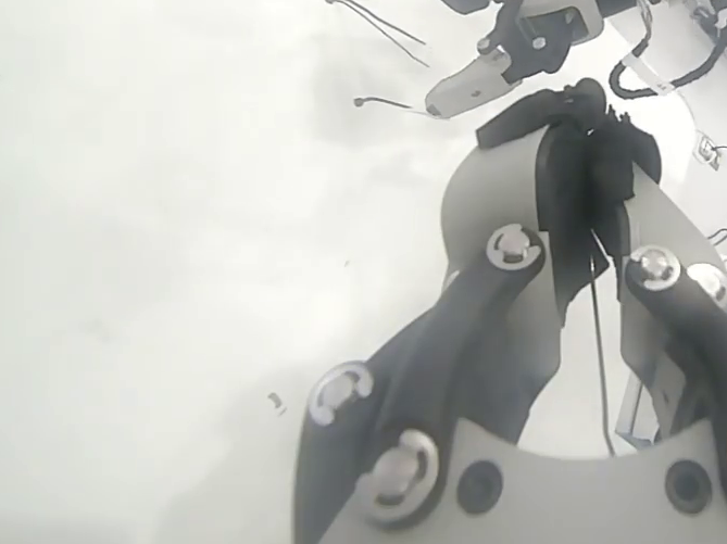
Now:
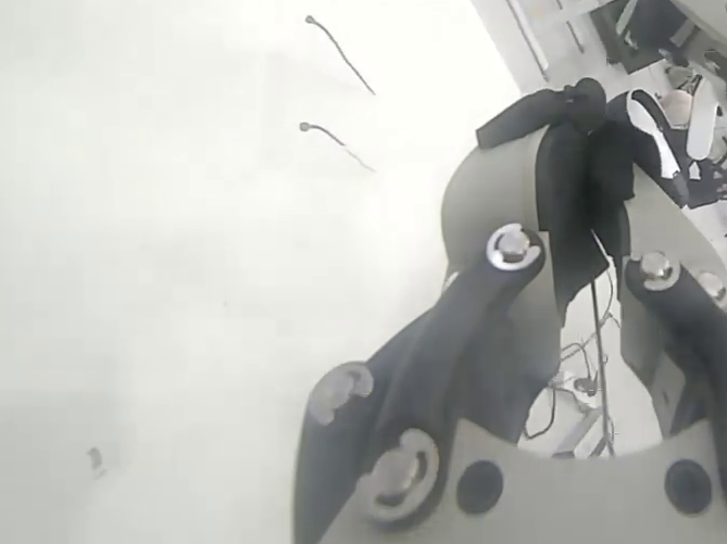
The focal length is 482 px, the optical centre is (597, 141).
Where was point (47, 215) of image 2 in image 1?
[161, 231]
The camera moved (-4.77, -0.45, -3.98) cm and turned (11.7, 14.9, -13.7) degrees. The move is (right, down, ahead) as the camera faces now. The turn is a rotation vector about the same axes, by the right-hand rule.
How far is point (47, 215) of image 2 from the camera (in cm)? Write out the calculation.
Same point in image 1: (161, 231)
Lens distortion: small
With the camera's turn undone = (161, 231) rotated by (-11.7, -14.9, 13.7) degrees = (-209, 218)
Shift in x = -209 - 47 = -256 px
Pixels from centre = -209 - 597 = -806 px
Depth = (focal length * move right - pixels from centre * move ahead) / shift = (482 * (-4.77) - (-806) * (-3.98)) / (-256) = (-2299.14 - 3207.88) / (-256) = -5507.02 / (-256) = 21.5 cm
